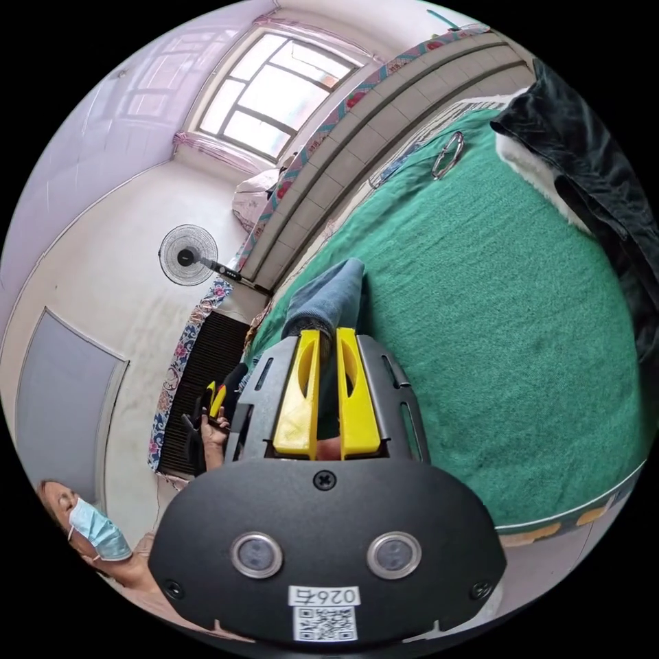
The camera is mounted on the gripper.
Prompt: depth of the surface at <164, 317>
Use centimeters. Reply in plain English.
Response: Estimated at 124.6 centimeters.

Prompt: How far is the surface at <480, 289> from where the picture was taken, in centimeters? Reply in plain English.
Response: 18.6 centimeters from the camera.

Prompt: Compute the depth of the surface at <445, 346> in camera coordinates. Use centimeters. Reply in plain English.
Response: About 20.2 centimeters.

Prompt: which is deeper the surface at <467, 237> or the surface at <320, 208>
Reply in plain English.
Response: The surface at <320, 208> is the farther one.

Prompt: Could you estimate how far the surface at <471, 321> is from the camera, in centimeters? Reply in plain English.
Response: The camera is 18.5 centimeters from the surface at <471, 321>.

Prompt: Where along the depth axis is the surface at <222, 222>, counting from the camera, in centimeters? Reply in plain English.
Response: I'd estimate 206.1 centimeters.

